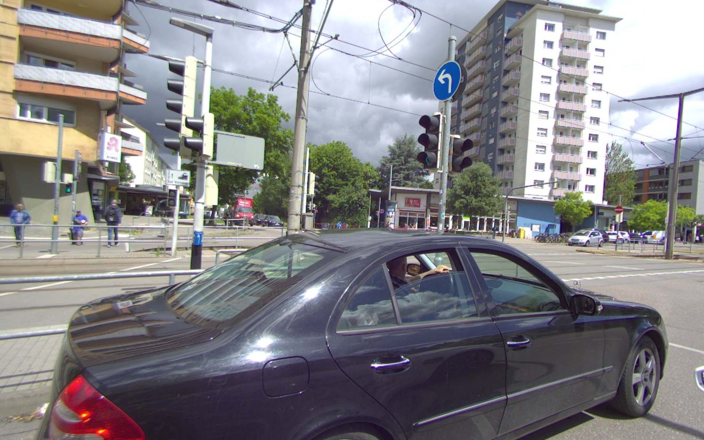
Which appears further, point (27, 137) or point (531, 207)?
point (531, 207)

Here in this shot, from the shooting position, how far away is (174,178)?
1215 centimetres

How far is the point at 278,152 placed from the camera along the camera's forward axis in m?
28.8

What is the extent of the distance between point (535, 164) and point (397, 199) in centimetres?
2466

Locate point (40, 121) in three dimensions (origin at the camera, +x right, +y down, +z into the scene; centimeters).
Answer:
(-1681, -508, 2009)

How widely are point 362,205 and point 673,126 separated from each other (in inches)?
1546

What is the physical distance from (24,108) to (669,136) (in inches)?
1448

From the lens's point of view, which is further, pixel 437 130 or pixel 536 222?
pixel 536 222

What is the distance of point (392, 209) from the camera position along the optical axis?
4841 cm

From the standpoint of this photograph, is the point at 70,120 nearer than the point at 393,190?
Yes

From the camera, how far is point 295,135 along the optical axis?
10128mm

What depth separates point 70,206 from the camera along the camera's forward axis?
58.5ft

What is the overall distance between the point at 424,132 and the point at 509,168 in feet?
213

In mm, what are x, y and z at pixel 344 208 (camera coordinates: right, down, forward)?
(-1196, -1646, 57558)

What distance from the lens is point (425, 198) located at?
56.2m

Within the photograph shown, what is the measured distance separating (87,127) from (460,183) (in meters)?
39.1

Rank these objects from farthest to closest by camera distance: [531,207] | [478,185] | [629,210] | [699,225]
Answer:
[699,225], [629,210], [531,207], [478,185]

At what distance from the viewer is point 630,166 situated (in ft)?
258

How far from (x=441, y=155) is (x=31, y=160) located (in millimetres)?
24692

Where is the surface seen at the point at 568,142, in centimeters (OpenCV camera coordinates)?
(3588, -1229, 6224)

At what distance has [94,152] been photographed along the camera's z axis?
21.2 meters

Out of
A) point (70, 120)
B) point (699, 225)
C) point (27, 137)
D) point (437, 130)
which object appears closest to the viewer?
point (437, 130)

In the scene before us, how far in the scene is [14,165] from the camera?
2062cm
